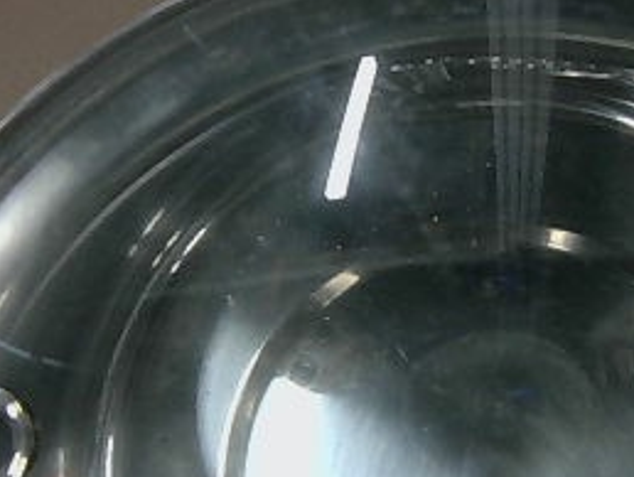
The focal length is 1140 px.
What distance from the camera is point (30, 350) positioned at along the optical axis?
220 mm

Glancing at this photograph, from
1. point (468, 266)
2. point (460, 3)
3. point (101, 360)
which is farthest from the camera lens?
point (468, 266)

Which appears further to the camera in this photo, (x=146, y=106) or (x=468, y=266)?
(x=468, y=266)

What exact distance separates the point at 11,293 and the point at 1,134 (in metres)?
0.030

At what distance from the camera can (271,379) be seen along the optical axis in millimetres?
282

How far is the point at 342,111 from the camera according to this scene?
224 millimetres

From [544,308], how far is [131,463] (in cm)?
10.3

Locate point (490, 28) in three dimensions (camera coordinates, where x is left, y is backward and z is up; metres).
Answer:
(-0.029, -0.191, 0.035)

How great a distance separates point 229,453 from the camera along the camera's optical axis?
0.921 feet

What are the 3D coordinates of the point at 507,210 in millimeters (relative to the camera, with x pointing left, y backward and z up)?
(-45, -265, 7)

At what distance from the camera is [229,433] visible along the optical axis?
0.920ft

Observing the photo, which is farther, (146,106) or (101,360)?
(101,360)

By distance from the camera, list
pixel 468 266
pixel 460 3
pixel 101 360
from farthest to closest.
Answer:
pixel 468 266 → pixel 101 360 → pixel 460 3

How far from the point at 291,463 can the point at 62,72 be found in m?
0.130

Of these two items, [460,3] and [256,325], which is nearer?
[460,3]

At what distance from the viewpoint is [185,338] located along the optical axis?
26.8 cm

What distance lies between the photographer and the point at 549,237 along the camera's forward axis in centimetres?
26.7

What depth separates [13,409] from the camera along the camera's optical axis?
0.734ft

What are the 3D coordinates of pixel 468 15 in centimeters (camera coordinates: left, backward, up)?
(-2.5, -18.9, 3.7)

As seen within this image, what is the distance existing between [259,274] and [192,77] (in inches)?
3.38

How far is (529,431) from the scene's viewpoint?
27.7 centimetres

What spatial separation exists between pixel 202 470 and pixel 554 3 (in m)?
0.148
